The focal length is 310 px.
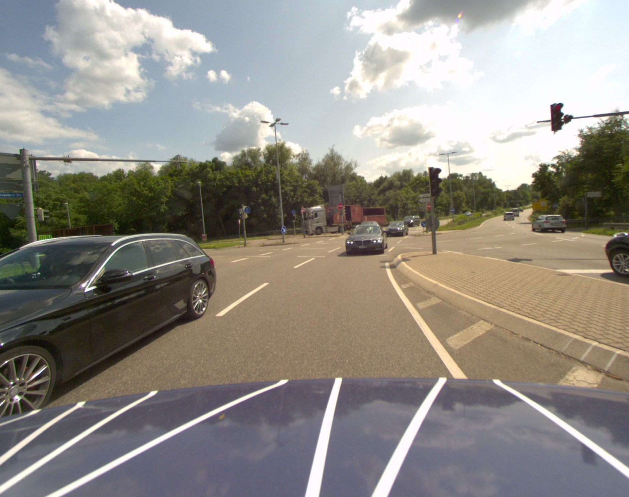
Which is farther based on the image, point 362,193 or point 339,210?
point 362,193

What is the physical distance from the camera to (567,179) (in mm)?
29465

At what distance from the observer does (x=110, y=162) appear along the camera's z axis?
55.5ft

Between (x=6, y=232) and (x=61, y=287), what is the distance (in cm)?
8740

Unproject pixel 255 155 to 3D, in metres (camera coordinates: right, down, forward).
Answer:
(-12.08, -19.53, 64.30)

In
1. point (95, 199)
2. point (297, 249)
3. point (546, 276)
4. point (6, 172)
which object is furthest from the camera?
point (95, 199)

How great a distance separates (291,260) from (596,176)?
1271 inches

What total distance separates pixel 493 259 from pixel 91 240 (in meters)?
48.9

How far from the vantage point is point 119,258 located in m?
4.03

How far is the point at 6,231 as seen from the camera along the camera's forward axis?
66.3 metres

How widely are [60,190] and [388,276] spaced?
84.6m

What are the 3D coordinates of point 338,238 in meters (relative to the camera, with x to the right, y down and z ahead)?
(2.37, -0.93, 28.84)

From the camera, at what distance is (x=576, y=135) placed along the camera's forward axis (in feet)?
98.2

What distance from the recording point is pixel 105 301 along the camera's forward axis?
11.4 ft

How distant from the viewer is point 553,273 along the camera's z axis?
831 centimetres

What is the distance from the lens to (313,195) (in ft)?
177

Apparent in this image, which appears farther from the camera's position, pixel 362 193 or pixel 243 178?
pixel 362 193

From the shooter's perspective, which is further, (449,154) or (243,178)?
(243,178)

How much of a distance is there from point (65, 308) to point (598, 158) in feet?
127

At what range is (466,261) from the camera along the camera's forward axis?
10646 mm

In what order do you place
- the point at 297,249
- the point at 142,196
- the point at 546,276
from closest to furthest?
the point at 546,276 → the point at 297,249 → the point at 142,196

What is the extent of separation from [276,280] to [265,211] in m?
40.4

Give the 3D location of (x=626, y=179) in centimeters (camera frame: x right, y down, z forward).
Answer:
(2414, -531, 2148)
